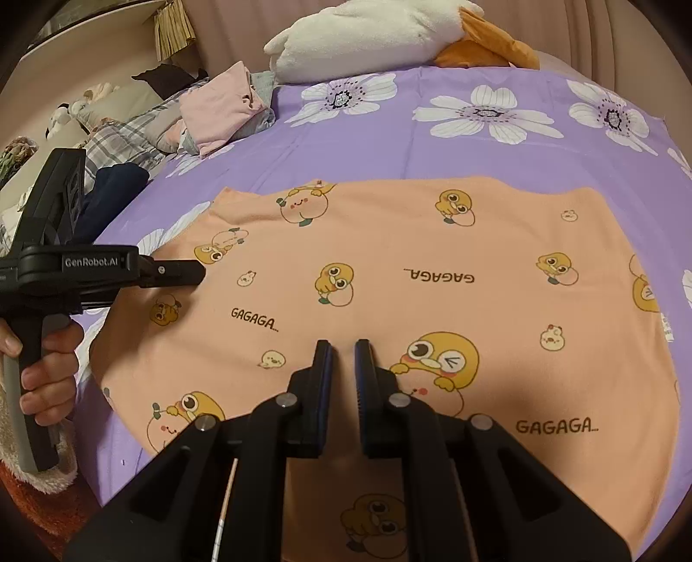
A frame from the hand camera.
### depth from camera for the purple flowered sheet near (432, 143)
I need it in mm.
254 mm.

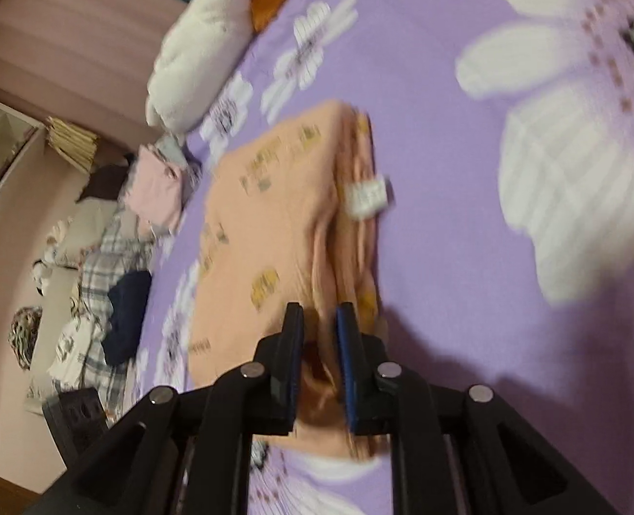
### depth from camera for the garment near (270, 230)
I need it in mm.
169 mm.

